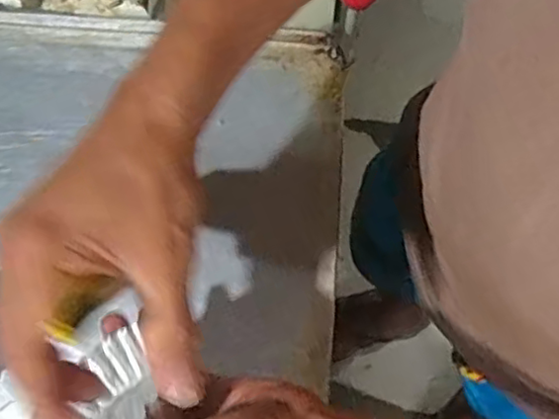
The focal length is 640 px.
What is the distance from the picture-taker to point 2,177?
49.5 centimetres

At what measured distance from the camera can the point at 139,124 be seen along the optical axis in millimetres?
271

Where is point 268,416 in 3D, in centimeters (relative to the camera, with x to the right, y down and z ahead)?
(-0.5, 9.4, 29.8)

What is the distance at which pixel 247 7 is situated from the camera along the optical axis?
11.85 inches

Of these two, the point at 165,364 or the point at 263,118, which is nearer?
the point at 165,364

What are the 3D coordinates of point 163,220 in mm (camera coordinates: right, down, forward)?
(-48, 4, 261)

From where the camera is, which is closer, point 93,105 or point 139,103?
point 139,103

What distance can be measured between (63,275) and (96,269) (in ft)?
0.041

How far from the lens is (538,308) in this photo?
344mm

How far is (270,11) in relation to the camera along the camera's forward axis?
31.6cm

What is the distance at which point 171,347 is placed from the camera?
10.03 inches

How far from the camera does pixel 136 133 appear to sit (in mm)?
270

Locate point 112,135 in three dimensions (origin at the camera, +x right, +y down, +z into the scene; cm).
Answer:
(-7.2, -3.2, 27.1)

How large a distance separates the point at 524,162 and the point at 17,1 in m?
0.467

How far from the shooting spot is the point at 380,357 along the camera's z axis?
1254mm

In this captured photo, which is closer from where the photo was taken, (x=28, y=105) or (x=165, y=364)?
(x=165, y=364)

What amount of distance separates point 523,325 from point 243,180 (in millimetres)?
224

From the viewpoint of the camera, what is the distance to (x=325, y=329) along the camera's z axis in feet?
1.484

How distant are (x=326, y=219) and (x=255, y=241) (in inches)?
2.18

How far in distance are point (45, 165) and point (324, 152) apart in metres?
0.220

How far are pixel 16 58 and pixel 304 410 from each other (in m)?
0.389
